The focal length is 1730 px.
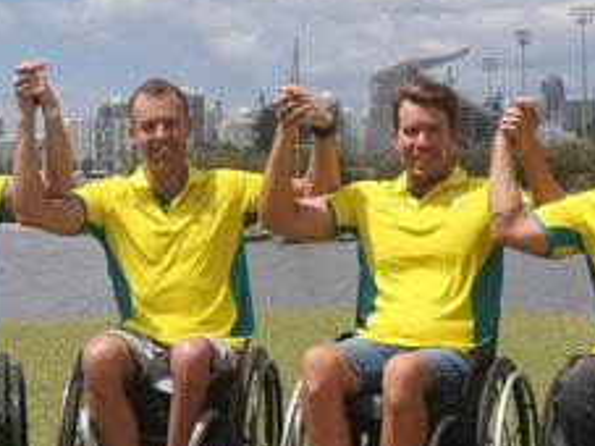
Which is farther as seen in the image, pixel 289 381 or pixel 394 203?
pixel 289 381

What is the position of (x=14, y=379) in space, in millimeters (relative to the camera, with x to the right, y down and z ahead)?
(-873, 483, 5287)

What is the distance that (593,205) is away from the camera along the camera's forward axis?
5258 mm

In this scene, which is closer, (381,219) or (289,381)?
(381,219)

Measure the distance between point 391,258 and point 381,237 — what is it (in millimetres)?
80

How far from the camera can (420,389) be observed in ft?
16.7

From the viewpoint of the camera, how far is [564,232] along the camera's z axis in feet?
17.3

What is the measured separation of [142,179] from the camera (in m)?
5.66

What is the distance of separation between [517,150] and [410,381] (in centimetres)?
86

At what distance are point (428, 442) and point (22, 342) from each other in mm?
8907

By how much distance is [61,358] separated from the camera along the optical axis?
1239cm

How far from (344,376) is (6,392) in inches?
39.9

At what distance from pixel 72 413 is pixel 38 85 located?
3.33ft

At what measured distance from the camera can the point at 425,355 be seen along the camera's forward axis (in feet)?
16.9

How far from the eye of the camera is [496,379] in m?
5.08

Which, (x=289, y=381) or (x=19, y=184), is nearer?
(x=19, y=184)

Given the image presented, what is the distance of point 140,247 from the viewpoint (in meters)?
5.57

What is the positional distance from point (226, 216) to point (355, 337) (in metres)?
0.58

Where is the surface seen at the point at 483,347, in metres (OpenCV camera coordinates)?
(0.56, 0.38, 5.34)

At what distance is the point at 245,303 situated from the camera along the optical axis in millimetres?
5589

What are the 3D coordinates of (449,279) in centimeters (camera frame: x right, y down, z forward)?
(46, 17, 541)
